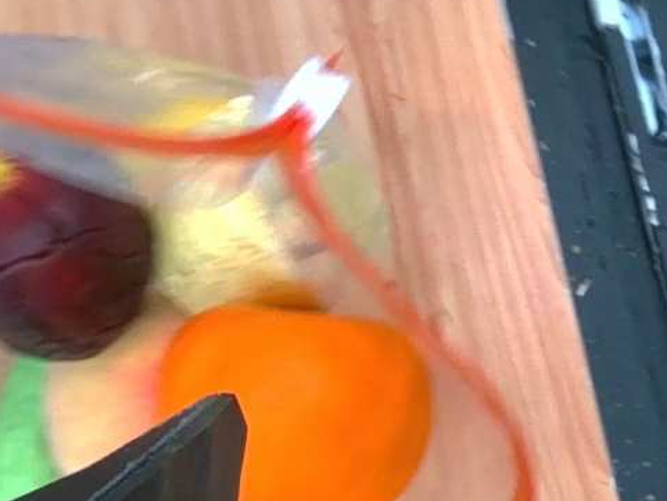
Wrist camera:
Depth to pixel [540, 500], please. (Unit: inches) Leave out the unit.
14.0
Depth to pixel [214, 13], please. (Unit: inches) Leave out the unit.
17.7
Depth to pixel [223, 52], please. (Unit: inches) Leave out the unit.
17.4
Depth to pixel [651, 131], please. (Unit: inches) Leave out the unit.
14.4
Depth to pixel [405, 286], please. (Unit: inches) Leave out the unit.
15.4
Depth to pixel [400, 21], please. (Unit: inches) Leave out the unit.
16.4
